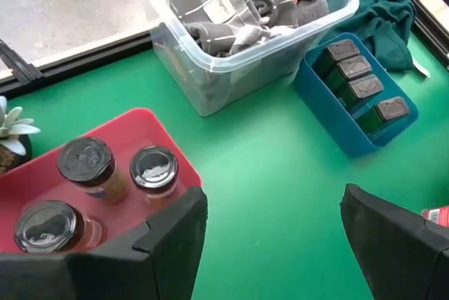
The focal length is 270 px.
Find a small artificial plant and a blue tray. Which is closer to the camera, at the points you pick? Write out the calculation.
Small artificial plant: pixel (2, 126), depth ≈ 25.0 cm
Blue tray: pixel (357, 144), depth ≈ 41.4 cm
Depths: 25.0 < 41.4
Closer: small artificial plant
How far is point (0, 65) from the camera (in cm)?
35.3
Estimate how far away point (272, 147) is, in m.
0.419
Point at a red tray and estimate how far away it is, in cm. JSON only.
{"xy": [32, 183], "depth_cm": 28.9}
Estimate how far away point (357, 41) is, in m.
0.454
